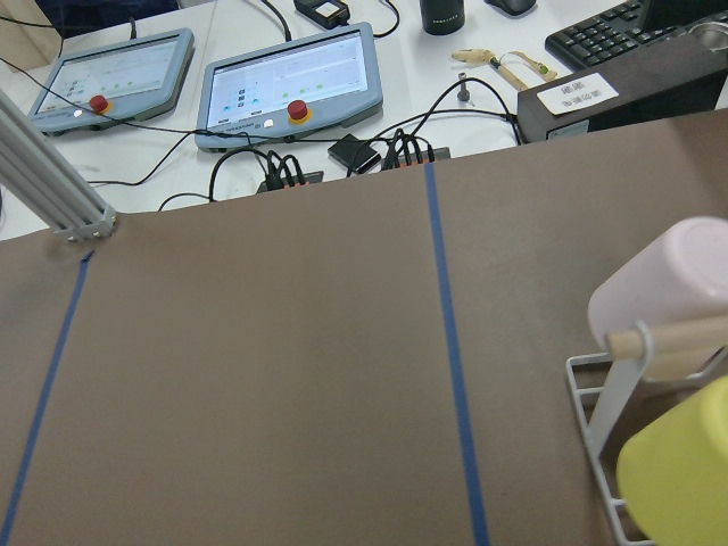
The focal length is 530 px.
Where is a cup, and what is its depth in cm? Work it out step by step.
Pixel: (436, 22)
Edges: (422, 17), (463, 17)
Apparent span = 463 − 422 = 41 px
True span ≈ 6.6 cm
Depth = focal length × true span ÷ apparent span = 530 × 6.6 ÷ 41 = 85.3 cm
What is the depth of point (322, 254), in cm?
53.4
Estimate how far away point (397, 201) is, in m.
0.551
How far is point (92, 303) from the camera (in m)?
0.565
